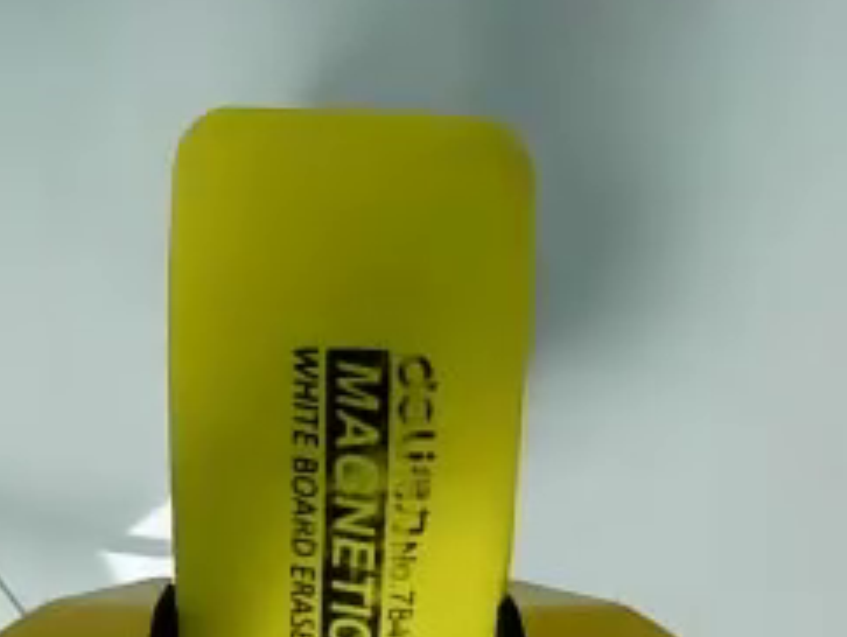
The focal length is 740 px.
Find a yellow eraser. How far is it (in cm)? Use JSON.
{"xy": [355, 246], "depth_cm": 9.1}
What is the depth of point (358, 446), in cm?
8.8
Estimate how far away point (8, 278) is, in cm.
18.4
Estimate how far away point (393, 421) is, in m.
0.089
